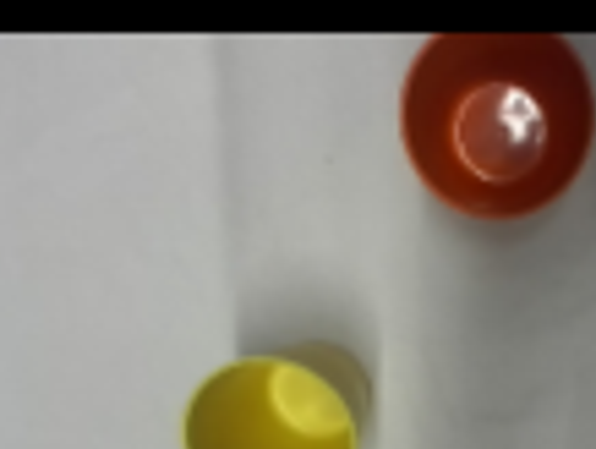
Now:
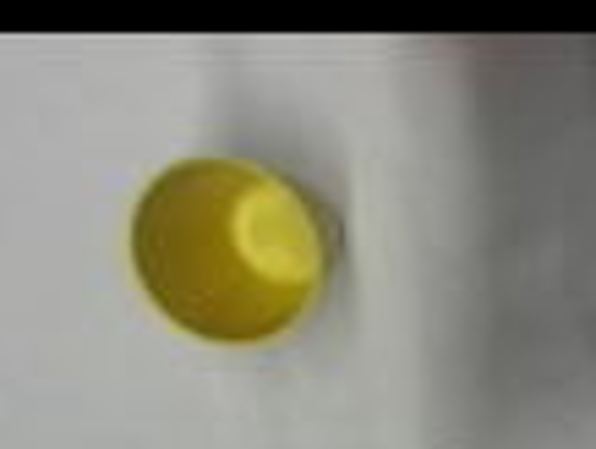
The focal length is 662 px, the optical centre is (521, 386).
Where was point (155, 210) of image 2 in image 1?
[207, 405]
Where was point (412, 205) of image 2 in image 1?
[435, 375]
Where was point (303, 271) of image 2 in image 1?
[330, 427]
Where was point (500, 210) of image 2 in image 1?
[515, 383]
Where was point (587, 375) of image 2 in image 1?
out of view
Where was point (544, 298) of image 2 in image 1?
out of view
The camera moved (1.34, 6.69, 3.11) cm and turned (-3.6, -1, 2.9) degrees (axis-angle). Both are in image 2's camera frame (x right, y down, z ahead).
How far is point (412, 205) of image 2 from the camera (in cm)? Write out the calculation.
In image 1: (435, 375)
Lens distortion: small
Without the rotation = (435, 375) rotated by (3.6, 1, -2.9) degrees = (445, 337)
Shift in y = 337 - 205 = 132 px
Pixels from centre = 337 - 386 = -49 px
Depth = (focal length * move down - pixels from centre * move ahead) / shift = (662 * 6.69 - (-49) * 3.11) / 132 = (4428.78 - (-152.39)) / 132 = 4581.17 / 132 = 34.7 cm
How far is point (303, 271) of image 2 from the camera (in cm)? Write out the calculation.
In image 1: (330, 427)
Lens distortion: small
Without the rotation = (330, 427) rotated by (3.6, 1, -2.9) degrees = (344, 395)
Shift in y = 395 - 271 = 124 px
Pixels from centre = 395 - 386 = 9 px
Depth = (focal length * move down - pixels from centre * move ahead) / shift = (662 * 6.69 - 9 * 3.11) / 124 = (4428.78 - 27.99) / 124 = 4400.79 / 124 = 35.5 cm
